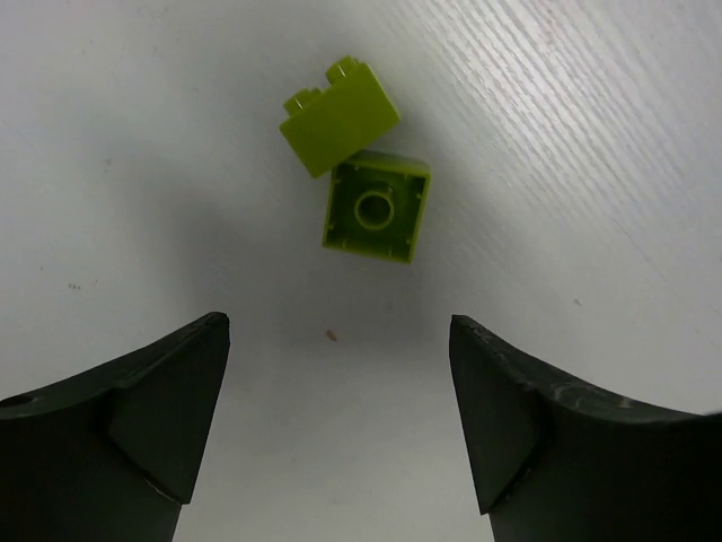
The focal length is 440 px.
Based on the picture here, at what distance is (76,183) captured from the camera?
18.1 cm

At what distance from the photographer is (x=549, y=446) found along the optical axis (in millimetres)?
72

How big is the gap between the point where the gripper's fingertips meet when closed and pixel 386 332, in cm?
4.7

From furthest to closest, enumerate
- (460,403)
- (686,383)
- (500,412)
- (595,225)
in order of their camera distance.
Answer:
1. (686,383)
2. (595,225)
3. (460,403)
4. (500,412)

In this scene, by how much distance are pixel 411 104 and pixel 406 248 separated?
5.0 cm

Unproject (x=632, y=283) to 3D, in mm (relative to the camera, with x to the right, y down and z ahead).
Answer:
(107, 3, 169)

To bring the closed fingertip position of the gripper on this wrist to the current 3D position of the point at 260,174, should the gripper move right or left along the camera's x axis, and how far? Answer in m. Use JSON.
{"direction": "left", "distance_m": 0.030}

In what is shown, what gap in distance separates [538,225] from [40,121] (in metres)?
0.197

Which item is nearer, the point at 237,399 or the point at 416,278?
the point at 416,278

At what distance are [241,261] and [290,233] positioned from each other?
0.025 meters

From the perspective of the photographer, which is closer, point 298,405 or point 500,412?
point 500,412

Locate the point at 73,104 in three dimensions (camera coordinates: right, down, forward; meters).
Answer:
(-0.107, -0.065, 0.168)

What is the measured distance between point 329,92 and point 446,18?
4.9 centimetres

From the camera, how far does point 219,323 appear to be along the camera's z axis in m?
0.141

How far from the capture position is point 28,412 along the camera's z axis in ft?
0.214

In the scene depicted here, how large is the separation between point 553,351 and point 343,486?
0.128 meters

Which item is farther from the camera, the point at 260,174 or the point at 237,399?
the point at 237,399

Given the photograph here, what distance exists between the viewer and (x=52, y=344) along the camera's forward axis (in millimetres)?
219

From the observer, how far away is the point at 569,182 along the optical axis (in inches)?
6.16

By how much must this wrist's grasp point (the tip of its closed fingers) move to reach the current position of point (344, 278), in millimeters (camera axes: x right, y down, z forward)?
(2, -15, 34)

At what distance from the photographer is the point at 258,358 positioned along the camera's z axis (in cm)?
20.5

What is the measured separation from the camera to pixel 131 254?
0.192 meters

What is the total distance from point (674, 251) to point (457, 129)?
0.092 metres

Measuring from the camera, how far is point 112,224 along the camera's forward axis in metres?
0.187

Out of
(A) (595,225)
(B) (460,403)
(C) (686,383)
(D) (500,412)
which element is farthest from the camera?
(C) (686,383)

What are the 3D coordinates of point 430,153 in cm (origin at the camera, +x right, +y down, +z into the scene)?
(2.8, -4.4, 15.9)

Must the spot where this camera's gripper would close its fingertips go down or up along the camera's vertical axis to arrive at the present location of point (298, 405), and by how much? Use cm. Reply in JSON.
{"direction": "down", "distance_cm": 4.6}
